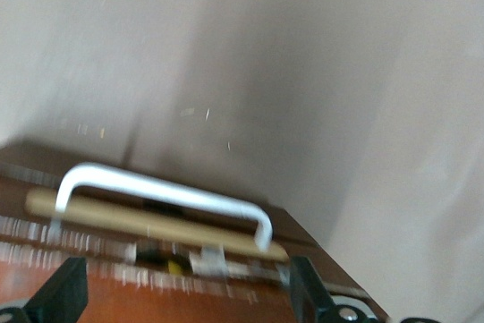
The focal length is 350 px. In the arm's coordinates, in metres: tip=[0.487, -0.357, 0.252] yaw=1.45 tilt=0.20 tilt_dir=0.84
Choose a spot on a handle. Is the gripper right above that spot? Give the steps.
Handle: at (85, 174)
Spot straight below the gripper: (175, 191)
Gap right in the picture ≈ -0.064 m
Gap up in the picture ≈ 0.017 m
Picture right, in the arm's axes = (cos(yaw), sin(yaw)) = (cos(1.45), sin(1.45)) = (0.121, 0.993)
Picture up, in the arm's axes = (-sin(yaw), cos(yaw)) = (-0.993, 0.121)
Move = gap right × picture right + gap up × picture up = -0.064 × (0.121, 0.993) + 0.017 × (-0.993, 0.121) = (-0.025, -0.061) m
Goal = tip + move = (0.487, -0.357) + (-0.025, -0.061) = (0.462, -0.418) m
Distance to move = √((-0.025)² + (-0.061)²) = 0.066 m
Lined up (within 0.02 m)? 0.066 ≥ 0.02, so no
